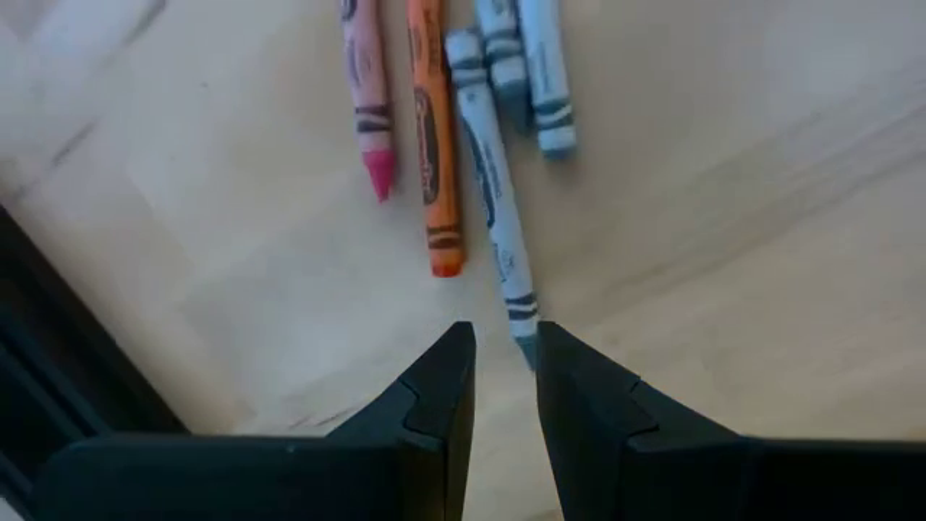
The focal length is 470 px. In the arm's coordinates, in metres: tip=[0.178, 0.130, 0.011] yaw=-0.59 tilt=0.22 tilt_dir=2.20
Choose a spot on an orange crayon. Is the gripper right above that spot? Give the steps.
Orange crayon: pixel (428, 71)
Spot straight below the gripper: (517, 318)
Gap right in the picture: about -0.022 m
Gap up in the picture: about 0.062 m
Picture right, in the arm's axes = (cos(yaw), sin(yaw)) = (cos(-0.59), sin(-0.59)) = (0.831, -0.556)
Picture up, in the arm's axes = (-sin(yaw), cos(yaw)) = (0.556, 0.831)
Move = gap right * picture right + gap up * picture up = -0.022 * (0.831, -0.556) + 0.062 * (0.556, 0.831) = (0.016, 0.064) m
Goal = tip + move = (0.178, 0.130) + (0.016, 0.064) = (0.194, 0.194) m
Length of the move = sqrt(0.016^2 + 0.064^2) = 0.066 m
Lined up (within 0.02 m)? 0.066 >= 0.02, so no
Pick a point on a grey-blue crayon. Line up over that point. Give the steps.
Grey-blue crayon: pixel (510, 48)
Spot straight below the gripper: (517, 318)
Gap right in the picture: about -0.003 m
Gap up in the picture: about 0.066 m
Picture right, in the arm's axes = (cos(yaw), sin(yaw)) = (cos(-0.59), sin(-0.59)) = (0.831, -0.556)
Picture up, in the arm's axes = (-sin(yaw), cos(yaw)) = (0.556, 0.831)
Move = gap right * picture right + gap up * picture up = -0.003 * (0.831, -0.556) + 0.066 * (0.556, 0.831) = (0.034, 0.057) m
Goal = tip + move = (0.178, 0.130) + (0.034, 0.057) = (0.212, 0.187) m
Length of the move = sqrt(0.034^2 + 0.057^2) = 0.066 m
Lined up before moving (within 0.02 m)? 0.066 >= 0.02, so no
